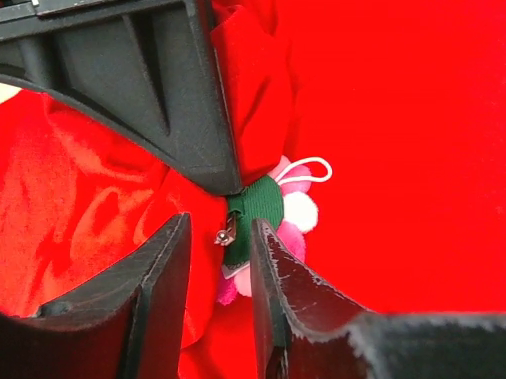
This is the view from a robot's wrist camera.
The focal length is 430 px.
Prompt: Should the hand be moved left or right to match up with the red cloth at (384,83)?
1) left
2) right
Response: 2) right

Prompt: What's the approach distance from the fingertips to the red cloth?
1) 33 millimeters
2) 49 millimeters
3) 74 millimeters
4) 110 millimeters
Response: 3) 74 millimeters

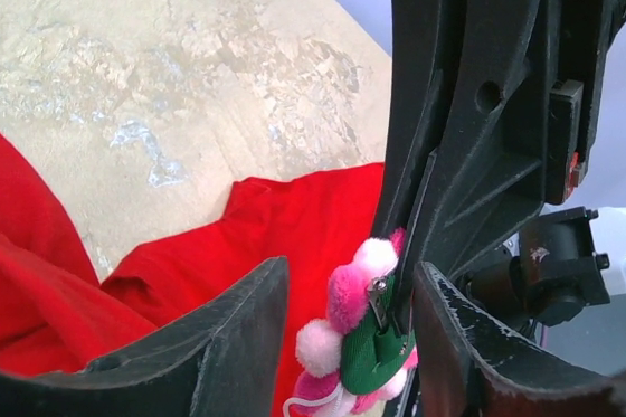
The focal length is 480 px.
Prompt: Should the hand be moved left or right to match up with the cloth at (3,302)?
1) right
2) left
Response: 2) left

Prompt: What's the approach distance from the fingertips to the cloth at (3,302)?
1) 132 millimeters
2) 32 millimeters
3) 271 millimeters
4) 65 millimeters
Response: 2) 32 millimeters

